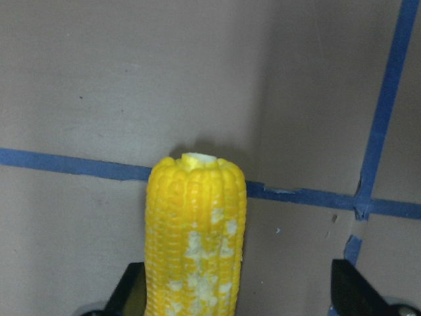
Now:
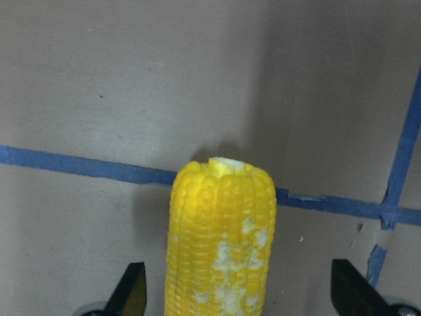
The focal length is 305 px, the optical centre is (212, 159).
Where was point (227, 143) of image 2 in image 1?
[203, 140]
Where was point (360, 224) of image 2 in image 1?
[335, 215]
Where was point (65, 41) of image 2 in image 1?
[45, 45]
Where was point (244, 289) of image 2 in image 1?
[216, 277]
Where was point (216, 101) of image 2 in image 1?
[191, 100]
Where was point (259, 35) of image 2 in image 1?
[230, 35]
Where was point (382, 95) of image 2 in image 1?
[351, 90]
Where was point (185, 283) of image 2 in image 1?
[160, 272]
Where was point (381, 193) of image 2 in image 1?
[354, 185]
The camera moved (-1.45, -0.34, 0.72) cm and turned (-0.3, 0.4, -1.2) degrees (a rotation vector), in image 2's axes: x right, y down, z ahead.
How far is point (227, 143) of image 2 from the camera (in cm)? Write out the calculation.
Match in image 1: (203, 140)
Lens distortion: small
With the camera's turn undone = (203, 140) rotated by (0.3, -0.4, 1.2) degrees = (201, 138)
Parallax in x = 201 - 227 = -26 px
Pixels from centre = 201 - 212 = -11 px
Depth = (focal length * move right - pixels from centre * move ahead) / parallax = (305 * (-1.45) - (-11) * 0.72) / (-26) = (-442.25 - (-7.92)) / (-26) = -434.33 / (-26) = 16.7 cm
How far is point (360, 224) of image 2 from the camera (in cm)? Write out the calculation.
Match in image 1: (335, 215)
Lens distortion: small
With the camera's turn undone = (335, 215) rotated by (0.3, -0.4, 1.2) degrees = (331, 216)
Parallax in x = 331 - 360 = -29 px
Pixels from centre = 331 - 212 = 119 px
Depth = (focal length * move right - pixels from centre * move ahead) / parallax = (305 * (-1.45) - 119 * 0.72) / (-29) = (-442.25 - 85.68) / (-29) = -527.93 / (-29) = 18.2 cm
